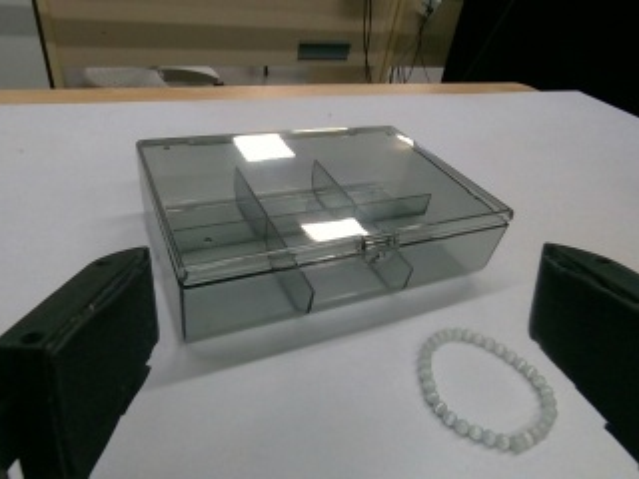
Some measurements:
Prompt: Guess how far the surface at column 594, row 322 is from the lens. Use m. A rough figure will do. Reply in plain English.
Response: 0.08 metres, roughly.

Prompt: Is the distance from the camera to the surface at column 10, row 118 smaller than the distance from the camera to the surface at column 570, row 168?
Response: yes

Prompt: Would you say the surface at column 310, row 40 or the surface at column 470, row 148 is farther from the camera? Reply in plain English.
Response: My answer is the surface at column 310, row 40.

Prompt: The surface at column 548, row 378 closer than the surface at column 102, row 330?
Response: no

